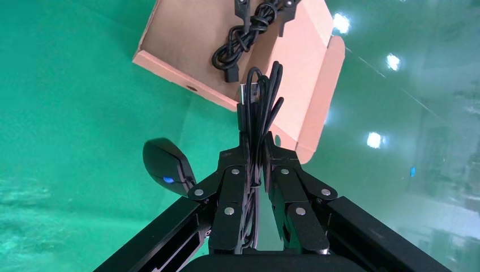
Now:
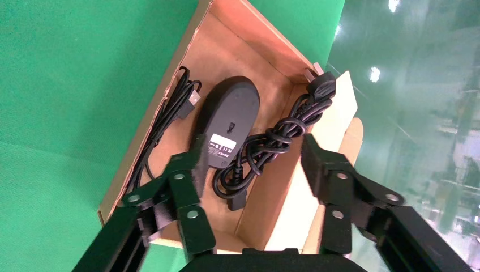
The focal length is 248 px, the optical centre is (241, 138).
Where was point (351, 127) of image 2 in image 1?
[332, 43]
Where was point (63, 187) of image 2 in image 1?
[110, 37]
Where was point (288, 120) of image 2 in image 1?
[263, 4]
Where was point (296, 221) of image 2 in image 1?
[287, 112]
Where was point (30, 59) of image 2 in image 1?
out of view
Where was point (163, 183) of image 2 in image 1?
on the gripper
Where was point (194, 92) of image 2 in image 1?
out of view
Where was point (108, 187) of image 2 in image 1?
[138, 45]
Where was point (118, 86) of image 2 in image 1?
out of view
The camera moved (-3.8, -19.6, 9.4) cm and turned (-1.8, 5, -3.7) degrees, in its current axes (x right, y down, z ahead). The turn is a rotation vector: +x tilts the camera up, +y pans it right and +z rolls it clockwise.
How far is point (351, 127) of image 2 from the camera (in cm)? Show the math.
In image 1: (332, 43)
Lens distortion: small
With the camera's turn undone = (332, 43) rotated by (1.8, -5, 3.7) degrees = (315, 42)
Parallax in y = 42 − 127 = -85 px
Pixels from centre = 42 − 138 = -96 px
Depth = (focal length × move down − pixels from centre × move ahead) / parallax = (248 × (-19.6) − (-96) × 9.4) / (-85) = (-4860.8 − (-902.4)) / (-85) = -3958.4 / (-85) = 46.6 cm
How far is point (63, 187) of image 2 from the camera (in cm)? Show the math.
In image 1: (110, 37)
Lens distortion: small
With the camera's turn undone = (110, 37) rotated by (1.8, -5, 3.7) degrees = (86, 13)
Parallax in y = 13 − 187 = -174 px
Pixels from centre = 13 − 138 = -125 px
Depth = (focal length × move down − pixels from centre × move ahead) / parallax = (248 × (-19.6) − (-125) × 9.4) / (-174) = (-4860.8 − (-1175)) / (-174) = -3685.8 / (-174) = 21.2 cm
